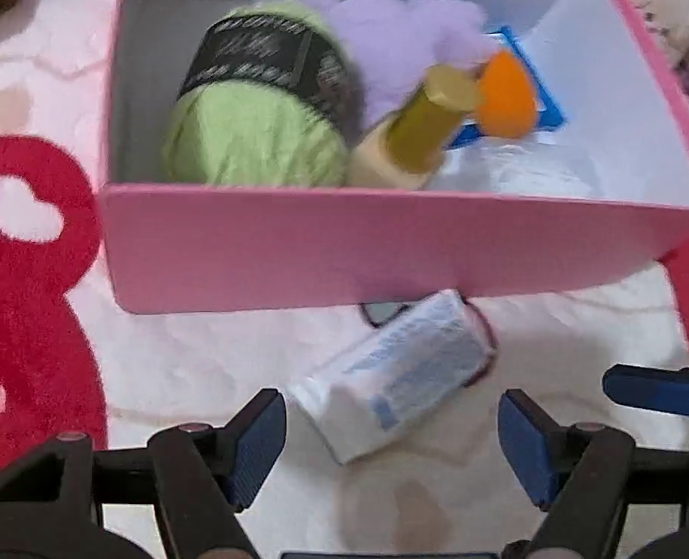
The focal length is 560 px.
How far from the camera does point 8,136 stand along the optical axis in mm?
238

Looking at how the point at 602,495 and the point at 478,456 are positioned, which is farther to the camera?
the point at 478,456

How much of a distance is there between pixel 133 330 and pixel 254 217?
0.321 ft

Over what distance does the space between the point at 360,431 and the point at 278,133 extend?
0.125m

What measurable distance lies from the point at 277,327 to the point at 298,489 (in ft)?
0.239

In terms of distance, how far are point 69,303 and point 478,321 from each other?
0.200 meters

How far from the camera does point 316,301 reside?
256 mm

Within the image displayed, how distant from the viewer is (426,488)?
24.0 cm

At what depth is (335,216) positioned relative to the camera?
6.92 inches

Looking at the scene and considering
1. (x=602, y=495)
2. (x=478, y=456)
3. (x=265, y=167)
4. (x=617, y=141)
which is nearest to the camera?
(x=602, y=495)

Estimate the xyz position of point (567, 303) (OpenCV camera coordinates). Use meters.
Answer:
(0.131, 0.014, 0.312)

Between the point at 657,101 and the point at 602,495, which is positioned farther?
the point at 657,101

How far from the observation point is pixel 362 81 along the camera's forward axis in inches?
10.98

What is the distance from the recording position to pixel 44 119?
0.815 ft

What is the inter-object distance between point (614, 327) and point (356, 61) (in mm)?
216

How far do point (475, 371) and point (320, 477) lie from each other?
87 millimetres

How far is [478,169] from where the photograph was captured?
306 mm

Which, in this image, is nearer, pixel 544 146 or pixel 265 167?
pixel 265 167

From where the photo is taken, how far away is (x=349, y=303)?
0.265 meters

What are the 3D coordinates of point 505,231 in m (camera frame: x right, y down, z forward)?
(0.062, -0.019, 0.212)

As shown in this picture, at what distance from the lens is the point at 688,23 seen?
1.231 feet

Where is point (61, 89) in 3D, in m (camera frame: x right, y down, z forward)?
(-0.151, -0.100, 0.258)

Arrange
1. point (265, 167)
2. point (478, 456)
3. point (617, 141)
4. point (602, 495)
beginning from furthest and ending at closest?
point (617, 141) → point (478, 456) → point (265, 167) → point (602, 495)
